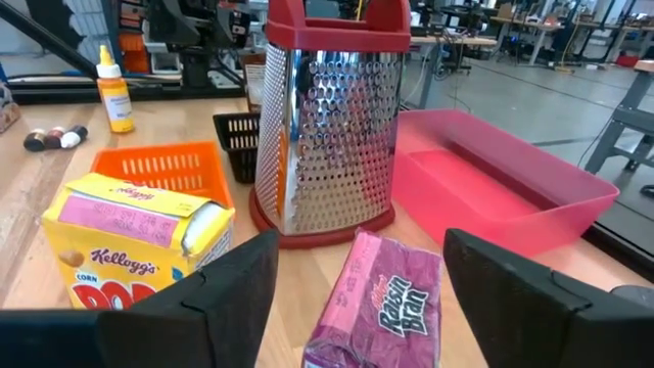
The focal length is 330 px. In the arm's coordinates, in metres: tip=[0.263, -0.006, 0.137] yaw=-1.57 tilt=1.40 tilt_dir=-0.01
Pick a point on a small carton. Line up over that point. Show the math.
Small carton: at (135, 234)
Spot straight below the gripper: (354, 291)
Error right in the picture ≈ -0.091 m
Error up in the picture ≈ 0.024 m
Picture right, in the arm's axes = (cos(yaw), sin(yaw)) = (cos(-1.57), sin(-1.57)) = (0.001, -1.000)
Picture up, in the arm's axes = (-sin(yaw), cos(yaw)) = (1.000, 0.001)
Move = error right · picture right + error up · picture up = -0.091 · (0.001, -1.000) + 0.024 · (1.000, 0.001) = (0.024, 0.091) m
New position = tip + move = (0.263, -0.006) + (0.024, 0.091) = (0.287, 0.085) m
Length of the move = √(0.024² + 0.091²) = 0.094 m
Already lined up (within 0.02 m)? 0.094 ≥ 0.02, so no
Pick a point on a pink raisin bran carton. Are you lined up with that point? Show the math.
Pink raisin bran carton: at (378, 330)
Spot straight below the gripper: (354, 291)
Error right in the picture ≈ 0.007 m
Error up in the picture ≈ -0.015 m
Picture right, in the arm's axes = (cos(yaw), sin(yaw)) = (cos(-1.57), sin(-1.57)) = (0.001, -1.000)
Picture up, in the arm's axes = (-sin(yaw), cos(yaw)) = (1.000, 0.001)
Move = error right · picture right + error up · picture up = 0.007 · (0.001, -1.000) + (-0.015) · (1.000, 0.001) = (-0.015, -0.007) m
New position = tip + move = (0.263, -0.006) + (-0.015, -0.007) = (0.248, -0.013) m
Length of the move = √((-0.015)² + (-0.007)²) = 0.017 m
Lined up (within 0.02 m)? 0.017 < 0.02, so yes
